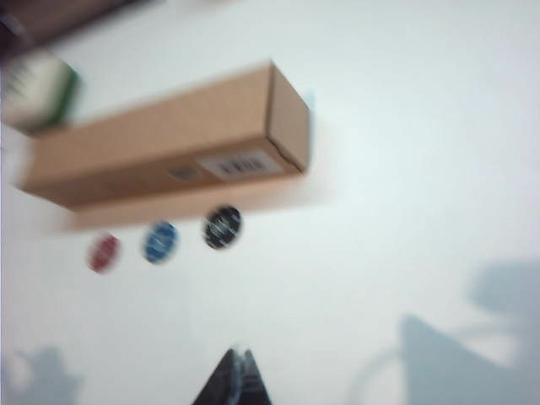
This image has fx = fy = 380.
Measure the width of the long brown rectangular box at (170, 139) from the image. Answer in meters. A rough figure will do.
0.08
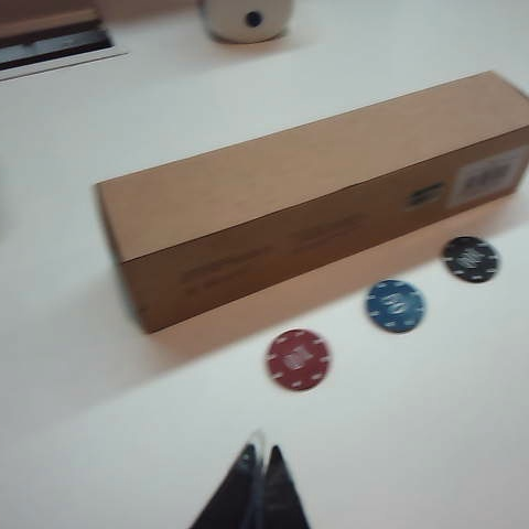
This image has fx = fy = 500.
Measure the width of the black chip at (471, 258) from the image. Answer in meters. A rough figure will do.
0.04
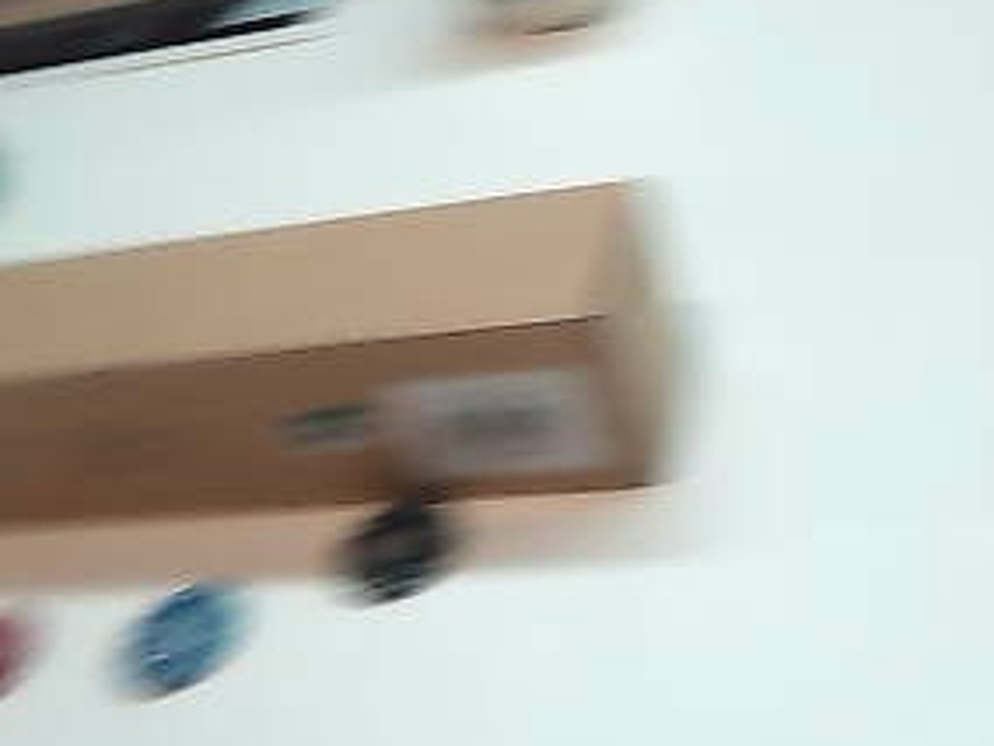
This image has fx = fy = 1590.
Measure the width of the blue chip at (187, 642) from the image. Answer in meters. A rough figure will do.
0.04
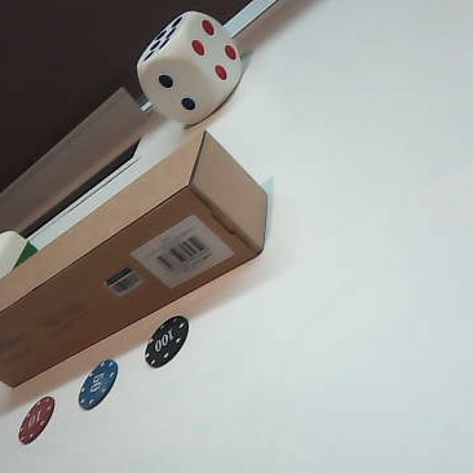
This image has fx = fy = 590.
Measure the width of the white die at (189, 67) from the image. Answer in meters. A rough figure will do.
0.11
